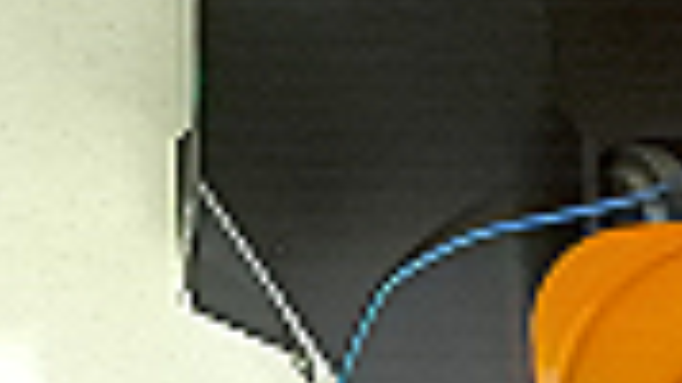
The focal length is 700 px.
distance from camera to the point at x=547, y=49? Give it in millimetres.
Approximately 430 mm
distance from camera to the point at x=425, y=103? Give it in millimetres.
Approximately 423 mm
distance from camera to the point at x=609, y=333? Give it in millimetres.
Approximately 177 mm
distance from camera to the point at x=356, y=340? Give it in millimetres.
Approximately 390 mm
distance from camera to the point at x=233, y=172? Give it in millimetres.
Approximately 412 mm
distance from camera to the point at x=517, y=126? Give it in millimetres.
Approximately 419 mm
